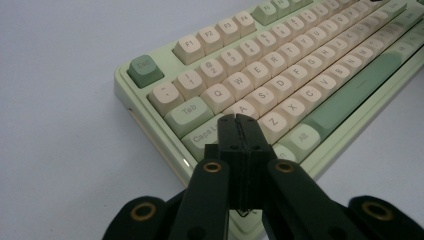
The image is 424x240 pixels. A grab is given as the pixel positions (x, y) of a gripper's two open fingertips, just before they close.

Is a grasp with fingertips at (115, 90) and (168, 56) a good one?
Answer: Yes

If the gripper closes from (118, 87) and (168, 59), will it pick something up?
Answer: Yes

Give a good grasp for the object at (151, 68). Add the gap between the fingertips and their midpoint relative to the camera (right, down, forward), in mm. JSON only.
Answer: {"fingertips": [[118, 87], [168, 59]], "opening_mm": 40, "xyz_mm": [-47, -33, 151]}

